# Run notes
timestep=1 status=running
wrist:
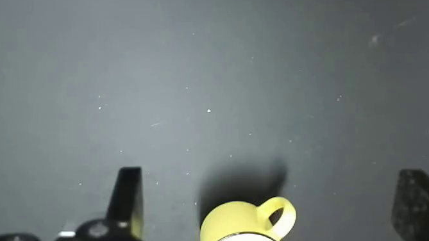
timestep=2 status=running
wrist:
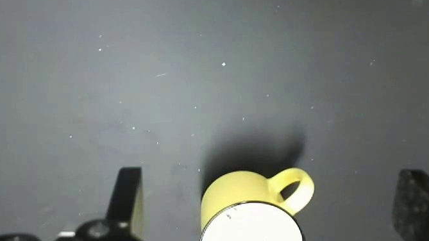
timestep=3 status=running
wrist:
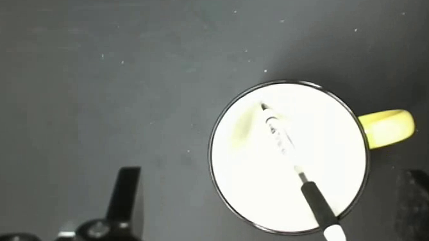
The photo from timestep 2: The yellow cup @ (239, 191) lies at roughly 44.0 centimeters from the camera.
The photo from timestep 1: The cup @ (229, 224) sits 49.9 centimeters from the camera.
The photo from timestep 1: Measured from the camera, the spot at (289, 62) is 51.9 centimeters away.
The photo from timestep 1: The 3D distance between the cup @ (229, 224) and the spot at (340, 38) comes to 23.3 centimeters.
